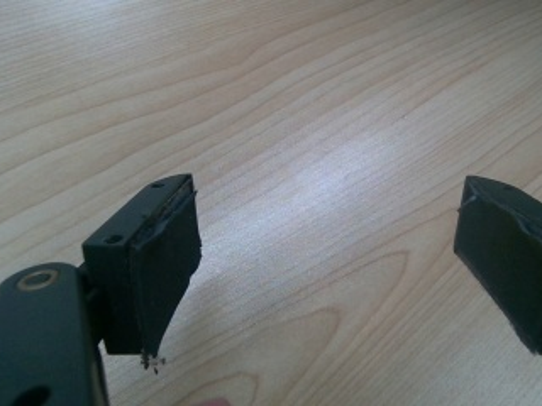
**Question:** If you measured straight from the point at x=297, y=349 to the point at x=254, y=198 with a ruler, what would you get? Tell me briefly.
**Answer:** roughly 6.1 centimeters

**Question:** If you measured straight from the point at x=217, y=374 to the point at x=256, y=334 with a ruler, what would you get? Tell me briefly.
**Answer:** roughly 1.8 centimeters

**Question:** If you measured straight from the point at x=124, y=148 to the point at x=17, y=212 with a ruler, what would you get? Tell me briefly.
**Answer:** roughly 4.4 centimeters

**Question:** Give the depth of the point at x=254, y=198 relative to the camera. Tell me briefly.
**Answer:** Roughly 15.4 centimeters from the viewpoint.

**Question:** How far does the point at x=124, y=148 lie from the point of view of this shot? Answer in a sentence.
**Answer:** The point at x=124, y=148 sits about 15.9 centimeters away.

